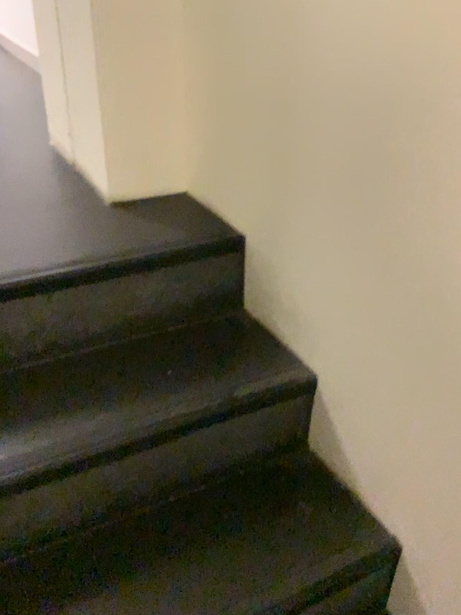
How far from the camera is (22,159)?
1.64 metres

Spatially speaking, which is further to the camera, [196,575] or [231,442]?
[231,442]

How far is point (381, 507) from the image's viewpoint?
0.96 m

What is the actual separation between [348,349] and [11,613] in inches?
25.0

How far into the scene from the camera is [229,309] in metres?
1.23

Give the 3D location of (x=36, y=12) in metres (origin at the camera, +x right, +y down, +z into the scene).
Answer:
(-0.46, -0.70, 1.38)

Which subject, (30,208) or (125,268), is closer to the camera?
(125,268)

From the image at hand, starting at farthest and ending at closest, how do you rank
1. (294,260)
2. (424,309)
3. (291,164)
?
(294,260) → (291,164) → (424,309)

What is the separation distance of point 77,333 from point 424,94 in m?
0.73

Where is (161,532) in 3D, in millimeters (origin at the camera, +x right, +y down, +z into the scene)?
(-115, 374, 977)

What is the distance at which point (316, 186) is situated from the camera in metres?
0.91

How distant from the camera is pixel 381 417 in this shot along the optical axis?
2.96ft

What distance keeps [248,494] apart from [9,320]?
526mm

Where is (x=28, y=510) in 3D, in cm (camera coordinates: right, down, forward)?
(-31, 31, 89)

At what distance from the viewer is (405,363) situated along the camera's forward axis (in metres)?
0.82

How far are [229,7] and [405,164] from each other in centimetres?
51

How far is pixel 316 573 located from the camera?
91 centimetres

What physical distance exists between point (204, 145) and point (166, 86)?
16 cm

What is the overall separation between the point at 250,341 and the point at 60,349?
0.36 meters

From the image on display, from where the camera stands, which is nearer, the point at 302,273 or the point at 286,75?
the point at 286,75

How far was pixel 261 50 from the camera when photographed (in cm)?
96

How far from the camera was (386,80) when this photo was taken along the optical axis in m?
0.73

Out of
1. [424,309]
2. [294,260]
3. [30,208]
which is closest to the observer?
[424,309]
